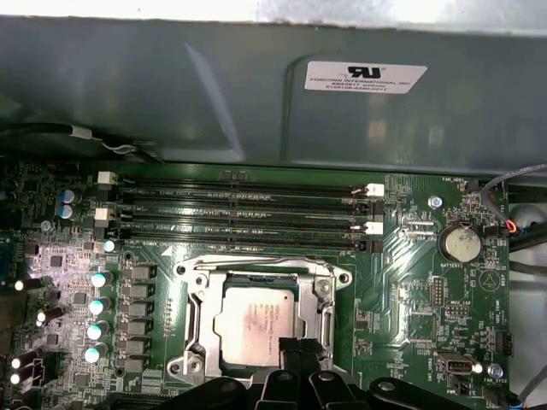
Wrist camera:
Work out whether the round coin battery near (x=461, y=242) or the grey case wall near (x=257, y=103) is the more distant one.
round coin battery
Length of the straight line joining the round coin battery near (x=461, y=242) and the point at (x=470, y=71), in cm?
13.2
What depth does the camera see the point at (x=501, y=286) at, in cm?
19.4
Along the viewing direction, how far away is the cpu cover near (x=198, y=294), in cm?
19.3
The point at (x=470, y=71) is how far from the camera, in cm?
8.4
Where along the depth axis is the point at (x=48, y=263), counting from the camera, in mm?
198
